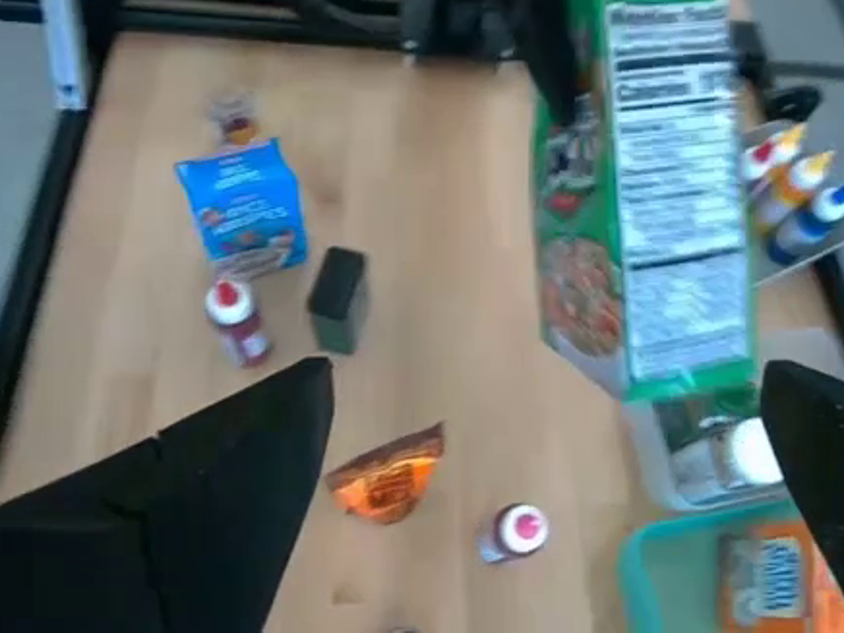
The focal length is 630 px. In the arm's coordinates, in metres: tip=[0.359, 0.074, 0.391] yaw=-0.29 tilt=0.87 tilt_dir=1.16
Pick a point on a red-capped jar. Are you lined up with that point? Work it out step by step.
Red-capped jar: at (233, 314)
Going straight down, the gripper lands at: (427, 568)
Offset right in the picture ≈ -0.147 m
Offset up in the picture ≈ 0.149 m
Picture right, in the arm's axes = (cos(yaw), sin(yaw)) = (cos(-0.29), sin(-0.29)) = (0.958, -0.286)
Picture up, in the arm's axes = (-sin(yaw), cos(yaw)) = (0.286, 0.958)
Move = offset right × picture right + offset up × picture up = -0.147 × (0.958, -0.286) + 0.149 × (0.286, 0.958) = (-0.098, 0.185) m
New position = tip + move = (0.359, 0.074) + (-0.098, 0.185) = (0.261, 0.259) m
Distance to move = √((-0.098)² + 0.185²) = 0.209 m
Lined up (within 0.02 m)? 0.209 ≥ 0.02, so no
